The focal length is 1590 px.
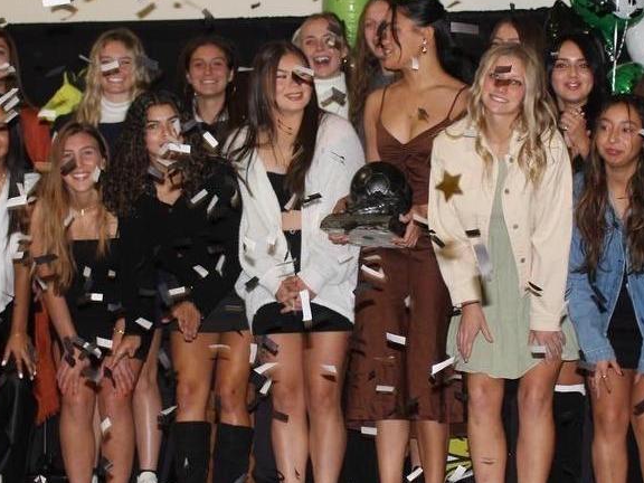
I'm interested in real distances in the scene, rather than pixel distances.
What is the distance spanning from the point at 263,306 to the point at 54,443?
203 centimetres

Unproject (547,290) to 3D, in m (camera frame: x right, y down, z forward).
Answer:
(0.65, 0.14, 4.56)

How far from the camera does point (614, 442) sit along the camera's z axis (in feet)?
15.2

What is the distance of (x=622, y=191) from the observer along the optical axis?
4.72m

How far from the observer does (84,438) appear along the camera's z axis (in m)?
5.41

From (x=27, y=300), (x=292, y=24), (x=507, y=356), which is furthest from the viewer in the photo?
(x=292, y=24)

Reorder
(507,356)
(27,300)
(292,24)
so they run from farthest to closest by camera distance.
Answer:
(292,24), (27,300), (507,356)

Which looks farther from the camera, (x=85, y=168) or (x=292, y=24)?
(x=292, y=24)

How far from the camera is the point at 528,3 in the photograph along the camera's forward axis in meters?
6.77

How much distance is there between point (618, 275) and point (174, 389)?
189cm

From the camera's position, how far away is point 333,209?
4.91 metres

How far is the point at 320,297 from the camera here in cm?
489

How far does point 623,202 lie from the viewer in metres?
4.72

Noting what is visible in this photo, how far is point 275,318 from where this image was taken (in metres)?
4.96

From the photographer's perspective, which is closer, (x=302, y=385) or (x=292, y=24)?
(x=302, y=385)

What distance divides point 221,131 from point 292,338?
718 mm

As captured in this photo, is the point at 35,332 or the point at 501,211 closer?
the point at 501,211

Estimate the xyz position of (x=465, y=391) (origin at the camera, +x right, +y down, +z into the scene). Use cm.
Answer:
(43, 46, 479)

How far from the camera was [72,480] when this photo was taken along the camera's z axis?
17.7 feet

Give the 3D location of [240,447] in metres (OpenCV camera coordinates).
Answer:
(-0.26, 0.66, 5.08)

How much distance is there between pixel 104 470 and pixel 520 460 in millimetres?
1652

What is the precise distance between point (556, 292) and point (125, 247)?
1.51 metres

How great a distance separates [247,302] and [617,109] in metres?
1.31
